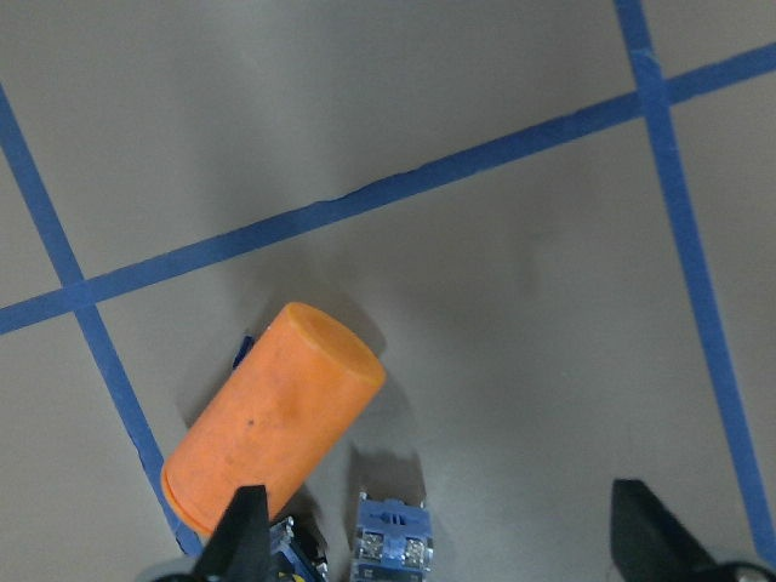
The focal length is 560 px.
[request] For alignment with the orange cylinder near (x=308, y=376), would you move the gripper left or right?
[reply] Left
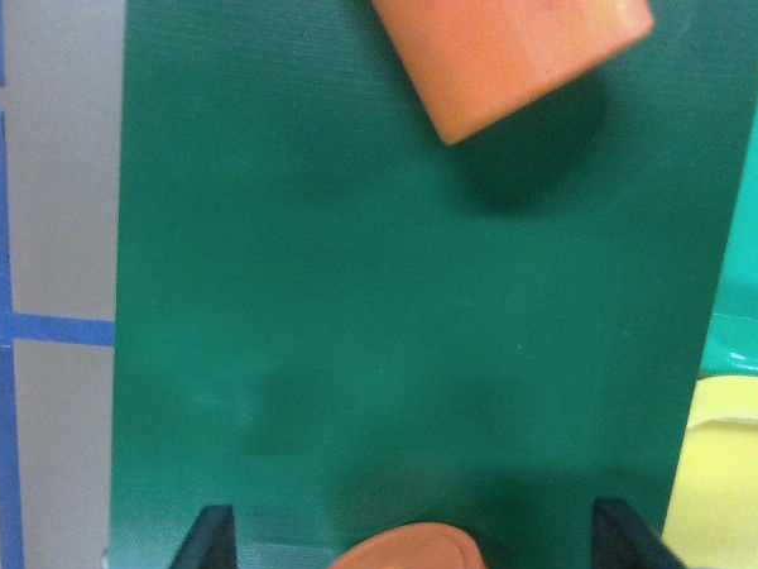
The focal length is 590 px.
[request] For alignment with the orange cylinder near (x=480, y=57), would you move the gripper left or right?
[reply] Right
